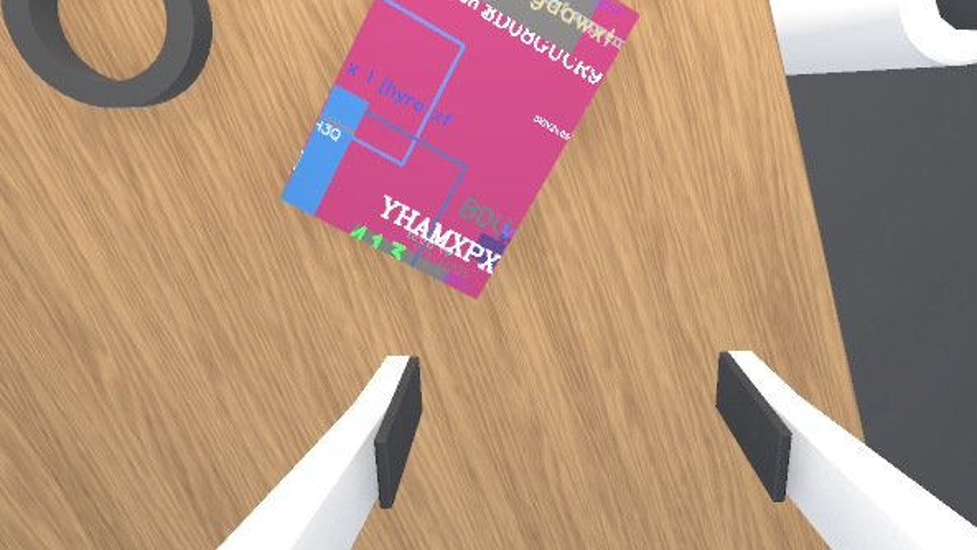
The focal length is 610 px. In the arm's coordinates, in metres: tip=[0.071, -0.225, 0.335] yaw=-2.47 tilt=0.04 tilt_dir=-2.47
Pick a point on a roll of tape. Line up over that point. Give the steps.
Roll of tape: at (68, 69)
Spot straight below the gripper: (526, 204)
Offset right in the picture ≈ -0.267 m
Offset up in the picture ≈ 0.085 m
Picture right, in the arm's axes = (cos(yaw), sin(yaw)) = (cos(-2.47), sin(-2.47)) = (-0.783, -0.622)
Picture up, in the arm's axes = (-sin(yaw), cos(yaw)) = (0.622, -0.783)
Move = offset right · picture right + offset up · picture up = -0.267 · (-0.783, -0.622) + 0.085 · (0.622, -0.783) = (0.262, 0.100) m
New position = tip + move = (0.071, -0.225) + (0.262, 0.100) = (0.333, -0.125) m
Distance to move = √(0.262² + 0.100²) = 0.280 m
Already lined up (within 0.02 m)? 0.280 ≥ 0.02, so no
